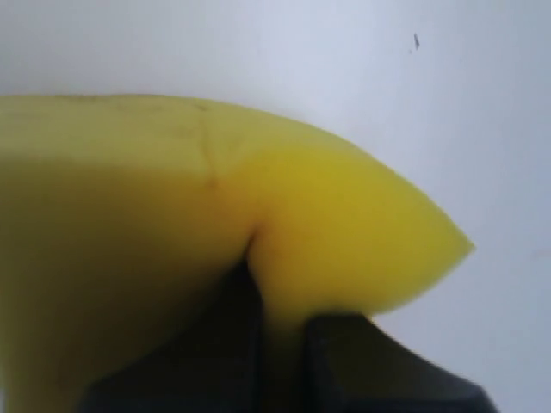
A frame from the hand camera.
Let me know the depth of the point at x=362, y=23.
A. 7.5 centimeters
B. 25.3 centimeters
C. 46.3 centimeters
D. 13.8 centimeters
D
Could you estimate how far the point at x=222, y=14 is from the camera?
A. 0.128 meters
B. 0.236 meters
A
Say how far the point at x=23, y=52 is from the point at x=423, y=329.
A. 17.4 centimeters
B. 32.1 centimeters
A
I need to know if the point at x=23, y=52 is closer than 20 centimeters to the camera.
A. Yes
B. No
A
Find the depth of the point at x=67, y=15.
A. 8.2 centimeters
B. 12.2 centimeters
B
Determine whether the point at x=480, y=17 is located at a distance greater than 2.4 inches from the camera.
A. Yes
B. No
A
